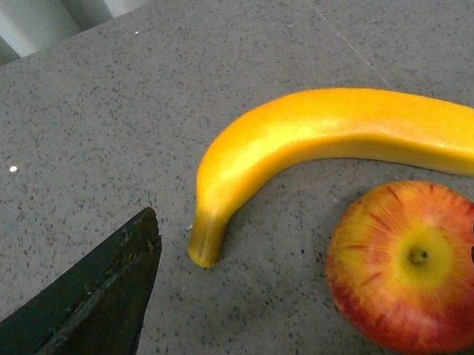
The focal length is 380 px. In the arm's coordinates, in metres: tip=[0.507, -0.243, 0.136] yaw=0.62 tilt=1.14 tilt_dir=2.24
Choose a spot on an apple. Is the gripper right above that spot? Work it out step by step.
Apple: pixel (403, 279)
Where the gripper would land: (309, 297)
Gap right in the image ≈ 0.033 m
Gap up in the image ≈ -0.007 m (measured in the arm's xy plane; from this camera angle, the point appears above the landing spot)
Image right, in the arm's axes = (cos(yaw), sin(yaw)) = (cos(0.62), sin(0.62)) = (0.814, 0.581)
Image up, in the arm's axes = (-sin(yaw), cos(yaw)) = (-0.581, 0.814)
Move = gap right × image right + gap up × image up = 0.033 × (0.814, 0.581) + (-0.007) × (-0.581, 0.814) = (0.031, 0.013) m
Goal = tip + move = (0.507, -0.243) + (0.031, 0.013) = (0.538, -0.230) m
Distance to move = √(0.031² + 0.013²) = 0.034 m
Lined up (within 0.02 m)? 0.034 ≥ 0.02, so no
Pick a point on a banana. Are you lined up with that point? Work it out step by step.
Banana: pixel (336, 123)
Where the gripper would land: (309, 297)
Gap right in the image ≈ 0.018 m
Gap up in the image ≈ 0.078 m
Image right, in the arm's axes = (cos(yaw), sin(yaw)) = (cos(0.62), sin(0.62)) = (0.814, 0.581)
Image up, in the arm's axes = (-sin(yaw), cos(yaw)) = (-0.581, 0.814)
Move = gap right × image right + gap up × image up = 0.018 × (0.814, 0.581) + 0.078 × (-0.581, 0.814) = (-0.031, 0.074) m
Goal = tip + move = (0.507, -0.243) + (-0.031, 0.074) = (0.476, -0.169) m
Distance to move = √((-0.031)² + 0.074²) = 0.080 m
Lined up (within 0.02 m)? 0.080 ≥ 0.02, so no
